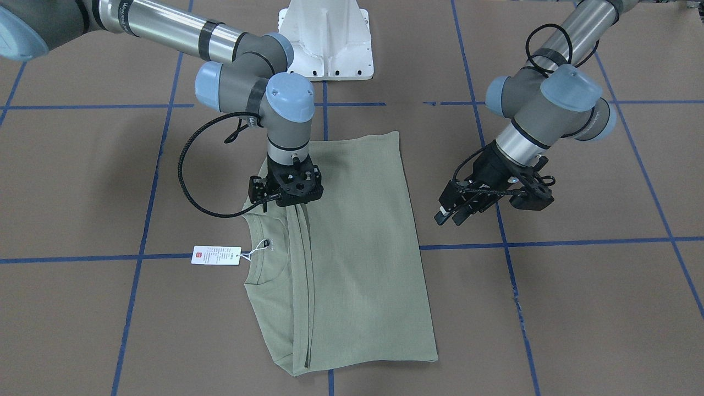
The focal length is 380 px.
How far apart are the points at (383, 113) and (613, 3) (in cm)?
52.1
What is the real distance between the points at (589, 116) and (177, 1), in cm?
113.5
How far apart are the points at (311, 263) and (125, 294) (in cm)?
38.3
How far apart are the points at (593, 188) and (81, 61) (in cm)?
137.0
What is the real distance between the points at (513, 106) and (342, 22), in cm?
50.4
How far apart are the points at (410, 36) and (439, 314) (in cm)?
79.8
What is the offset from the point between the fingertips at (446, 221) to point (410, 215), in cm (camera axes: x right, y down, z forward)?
-5.3, -0.7, 12.4
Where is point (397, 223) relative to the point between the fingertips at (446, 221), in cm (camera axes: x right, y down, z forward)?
-8.2, 0.9, 11.3
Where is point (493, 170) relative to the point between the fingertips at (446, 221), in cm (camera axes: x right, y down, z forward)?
4.9, -9.1, -11.6
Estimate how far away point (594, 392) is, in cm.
73.7
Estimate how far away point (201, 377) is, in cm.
72.0
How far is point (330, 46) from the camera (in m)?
0.989
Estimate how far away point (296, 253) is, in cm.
81.2
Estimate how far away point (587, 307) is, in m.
0.810
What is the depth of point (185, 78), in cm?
101.3
